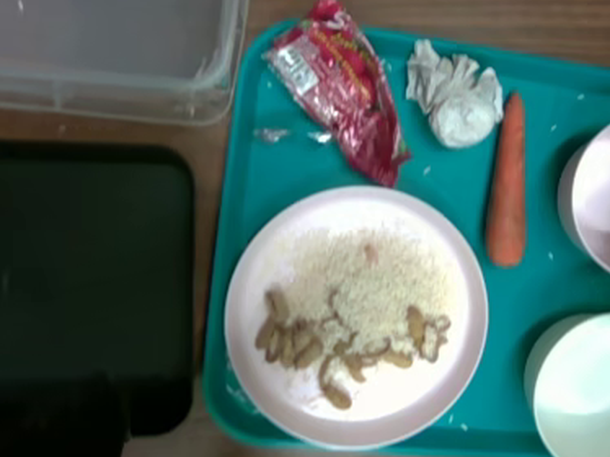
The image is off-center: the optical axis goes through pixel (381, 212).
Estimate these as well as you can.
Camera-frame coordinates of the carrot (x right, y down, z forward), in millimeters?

91, 3, 384

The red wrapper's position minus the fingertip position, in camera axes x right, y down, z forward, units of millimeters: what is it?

-39, -141, 275

